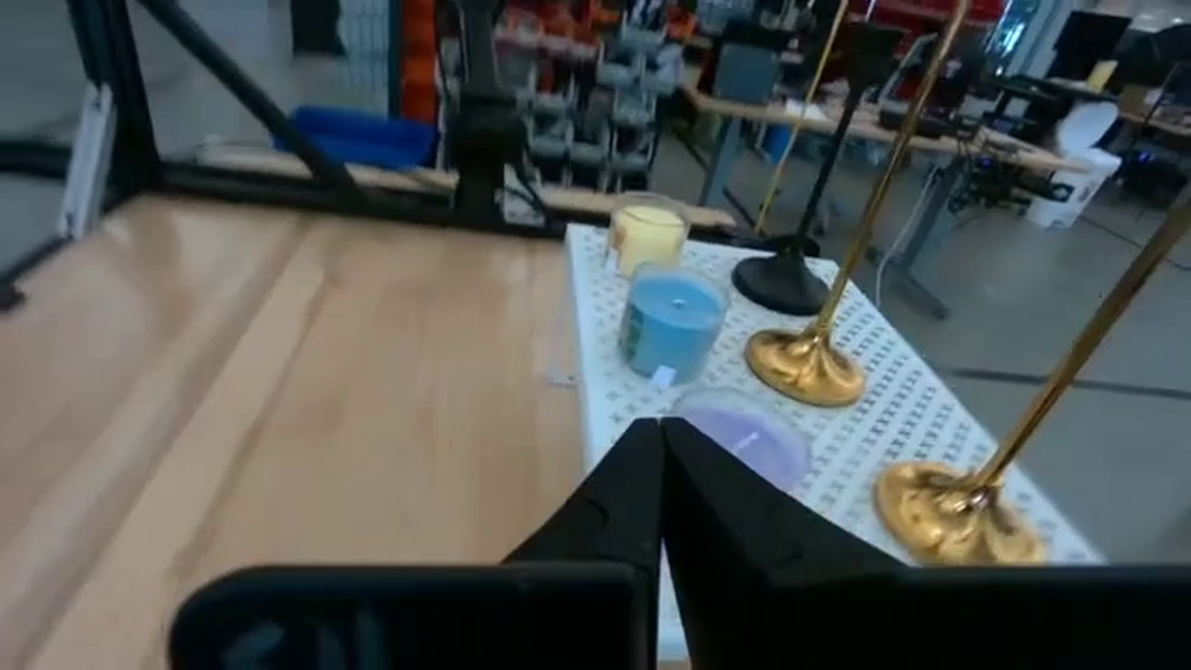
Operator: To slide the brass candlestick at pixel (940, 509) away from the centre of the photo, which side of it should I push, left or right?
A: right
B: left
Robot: B: left
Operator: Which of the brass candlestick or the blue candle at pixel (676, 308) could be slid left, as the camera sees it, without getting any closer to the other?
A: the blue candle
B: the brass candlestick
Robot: A: the blue candle
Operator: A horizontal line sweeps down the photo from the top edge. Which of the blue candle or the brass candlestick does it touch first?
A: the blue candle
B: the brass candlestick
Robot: A: the blue candle
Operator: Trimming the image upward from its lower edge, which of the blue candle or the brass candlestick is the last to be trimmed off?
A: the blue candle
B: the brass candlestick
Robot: A: the blue candle
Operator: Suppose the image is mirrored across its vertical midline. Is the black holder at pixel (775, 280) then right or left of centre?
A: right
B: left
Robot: B: left
